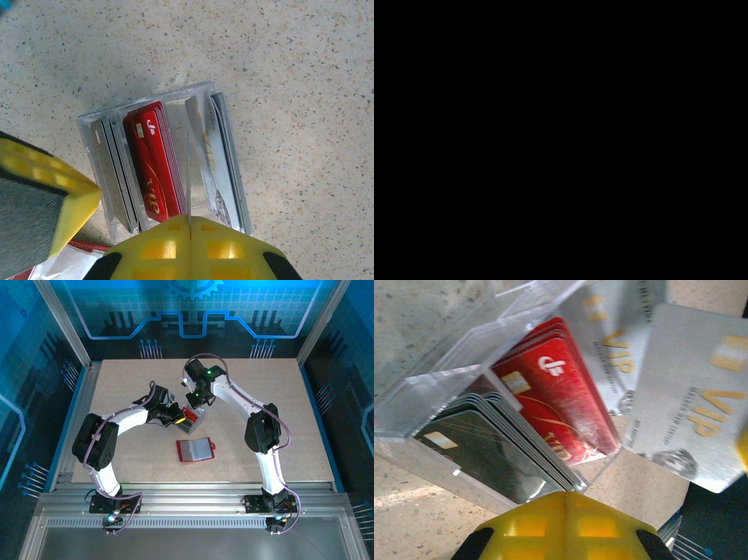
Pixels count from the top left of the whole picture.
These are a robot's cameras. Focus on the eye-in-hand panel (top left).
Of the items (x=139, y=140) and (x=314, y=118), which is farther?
(x=314, y=118)

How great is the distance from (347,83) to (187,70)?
5.42 inches

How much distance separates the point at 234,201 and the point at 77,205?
85 millimetres

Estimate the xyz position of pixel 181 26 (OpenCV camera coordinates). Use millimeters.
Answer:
(-5, -99, 194)

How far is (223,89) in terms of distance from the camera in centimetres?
19.9

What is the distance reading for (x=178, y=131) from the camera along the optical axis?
0.207m

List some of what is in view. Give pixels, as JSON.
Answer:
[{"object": "clear plastic box", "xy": [93, 125]}, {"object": "card holder", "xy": [180, 157]}]

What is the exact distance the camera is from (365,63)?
0.621 ft

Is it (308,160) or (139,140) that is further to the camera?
(308,160)

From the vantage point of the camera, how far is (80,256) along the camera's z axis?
0.694 feet

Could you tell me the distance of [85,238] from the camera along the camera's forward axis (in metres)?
0.227

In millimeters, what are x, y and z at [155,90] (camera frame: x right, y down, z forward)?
(-29, -46, 203)

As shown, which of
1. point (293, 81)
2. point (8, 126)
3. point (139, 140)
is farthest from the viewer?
point (8, 126)

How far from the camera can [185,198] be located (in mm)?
155

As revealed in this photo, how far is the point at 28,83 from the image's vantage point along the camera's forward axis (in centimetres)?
20.9

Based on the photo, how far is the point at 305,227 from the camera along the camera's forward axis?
21.2 centimetres

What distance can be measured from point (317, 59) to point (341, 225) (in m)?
0.152

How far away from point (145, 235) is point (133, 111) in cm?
11.7
